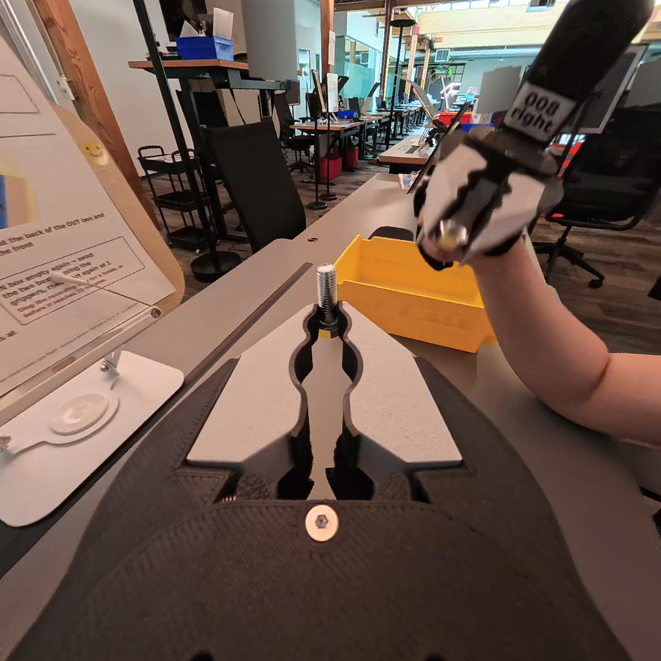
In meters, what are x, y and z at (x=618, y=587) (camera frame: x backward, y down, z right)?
(-0.251, 0.233, 0.261)

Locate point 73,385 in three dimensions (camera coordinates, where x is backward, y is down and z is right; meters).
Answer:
(-0.413, 0.081, -0.382)

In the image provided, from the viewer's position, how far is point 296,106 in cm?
493.8

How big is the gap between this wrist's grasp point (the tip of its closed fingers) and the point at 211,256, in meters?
2.103

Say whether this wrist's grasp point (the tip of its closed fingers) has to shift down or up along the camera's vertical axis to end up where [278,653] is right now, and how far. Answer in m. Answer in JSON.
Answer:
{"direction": "down", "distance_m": 0.058}

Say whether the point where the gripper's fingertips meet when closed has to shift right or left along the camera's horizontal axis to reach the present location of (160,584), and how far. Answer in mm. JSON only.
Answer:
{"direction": "left", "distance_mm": 26}

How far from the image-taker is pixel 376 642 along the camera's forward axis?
0.125ft

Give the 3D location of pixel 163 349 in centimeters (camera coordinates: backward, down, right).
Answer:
(-48.6, 3.3, -29.3)

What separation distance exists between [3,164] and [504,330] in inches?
20.55

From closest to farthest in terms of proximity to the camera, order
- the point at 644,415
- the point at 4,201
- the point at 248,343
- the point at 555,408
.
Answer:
the point at 4,201 → the point at 644,415 → the point at 555,408 → the point at 248,343

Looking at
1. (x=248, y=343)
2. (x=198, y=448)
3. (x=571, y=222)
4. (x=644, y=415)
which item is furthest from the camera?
(x=571, y=222)

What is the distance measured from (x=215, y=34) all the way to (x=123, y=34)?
362.0cm

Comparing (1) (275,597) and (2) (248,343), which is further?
(2) (248,343)

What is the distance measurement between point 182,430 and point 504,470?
7.8cm

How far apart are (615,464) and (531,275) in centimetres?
25.9

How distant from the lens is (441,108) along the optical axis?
4067mm

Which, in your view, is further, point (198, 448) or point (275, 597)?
point (198, 448)

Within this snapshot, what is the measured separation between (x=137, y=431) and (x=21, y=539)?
0.128m

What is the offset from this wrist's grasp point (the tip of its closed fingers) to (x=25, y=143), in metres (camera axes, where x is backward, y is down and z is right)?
(-0.100, -0.156, -0.277)

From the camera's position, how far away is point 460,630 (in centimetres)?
3.9

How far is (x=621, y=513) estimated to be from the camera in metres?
0.297

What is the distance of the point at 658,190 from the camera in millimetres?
1540

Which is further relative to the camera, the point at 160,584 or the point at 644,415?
the point at 644,415

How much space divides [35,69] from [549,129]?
16.411ft

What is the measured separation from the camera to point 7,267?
9.49 inches

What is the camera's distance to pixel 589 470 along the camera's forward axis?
0.332m

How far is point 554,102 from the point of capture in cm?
20.3
